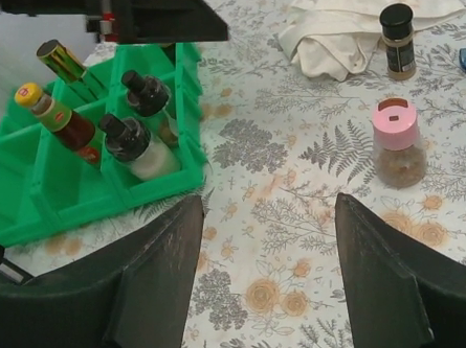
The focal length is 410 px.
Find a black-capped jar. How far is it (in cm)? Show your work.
Location: (398, 16)
Edges: (383, 42), (412, 41)
Size in pixels = √((412 - 383)² + (42 - 41)²) = 29 px
Real size ≈ 3.6 cm
Depth = focal length · real size / size in pixels = 410 · 3.6 / 29 = 50.9 cm
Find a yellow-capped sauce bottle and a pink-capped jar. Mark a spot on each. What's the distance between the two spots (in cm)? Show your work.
Yellow-capped sauce bottle: at (74, 131), depth ≈ 57.7 cm
Pink-capped jar: at (400, 160), depth ≈ 45.7 cm
Difference across the image ≈ 42.3 cm
Depth difference = 57.7 - 45.7 = 12.0 cm
Straight-line distance = √(difference across the image² + depth difference²) = √(42.3² + 12.0²) = 44.0 cm
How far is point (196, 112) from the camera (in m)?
0.637
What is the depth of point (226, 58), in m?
0.740
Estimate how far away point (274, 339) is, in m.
0.452
